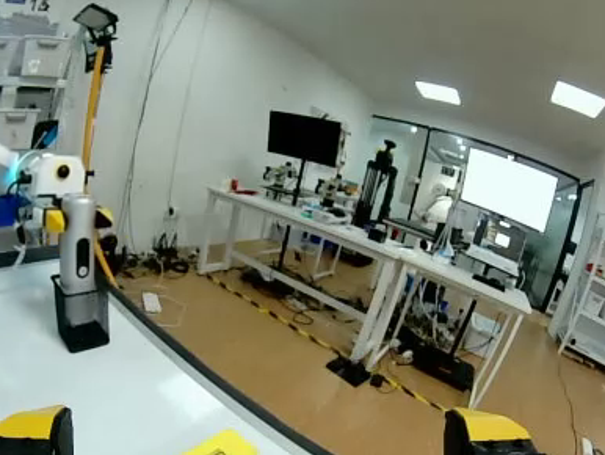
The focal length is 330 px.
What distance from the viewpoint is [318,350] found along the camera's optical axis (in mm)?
1986

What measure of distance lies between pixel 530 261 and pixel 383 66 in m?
3.94

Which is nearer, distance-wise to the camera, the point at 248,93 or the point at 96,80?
the point at 96,80

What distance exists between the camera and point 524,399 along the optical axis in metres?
1.85

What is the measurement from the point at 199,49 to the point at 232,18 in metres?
0.59

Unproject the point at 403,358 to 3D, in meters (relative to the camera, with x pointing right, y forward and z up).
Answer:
(0.725, 2.093, -0.878)

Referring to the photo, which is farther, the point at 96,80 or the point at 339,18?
the point at 339,18

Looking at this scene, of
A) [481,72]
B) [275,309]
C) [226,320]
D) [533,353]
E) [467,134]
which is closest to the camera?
[226,320]

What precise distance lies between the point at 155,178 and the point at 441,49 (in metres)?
3.20

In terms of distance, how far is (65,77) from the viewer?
4.594ft

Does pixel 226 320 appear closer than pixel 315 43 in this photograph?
Yes

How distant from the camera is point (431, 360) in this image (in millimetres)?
2062

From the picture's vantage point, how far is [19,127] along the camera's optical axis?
1199 millimetres

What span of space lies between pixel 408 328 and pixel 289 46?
3.42 m

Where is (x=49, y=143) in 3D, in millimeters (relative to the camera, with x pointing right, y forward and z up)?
(-1423, 1457, 547)

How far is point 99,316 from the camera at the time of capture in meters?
0.40

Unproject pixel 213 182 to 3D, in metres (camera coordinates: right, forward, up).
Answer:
(-0.893, 3.284, 0.470)

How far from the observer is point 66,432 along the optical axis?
6.5cm

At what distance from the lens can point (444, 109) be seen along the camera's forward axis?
16.261 ft

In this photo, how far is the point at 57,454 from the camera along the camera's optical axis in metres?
0.05

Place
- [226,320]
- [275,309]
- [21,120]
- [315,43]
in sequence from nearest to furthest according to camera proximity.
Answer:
1. [21,120]
2. [226,320]
3. [275,309]
4. [315,43]

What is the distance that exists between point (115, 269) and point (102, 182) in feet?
2.32

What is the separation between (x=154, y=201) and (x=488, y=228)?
2660mm
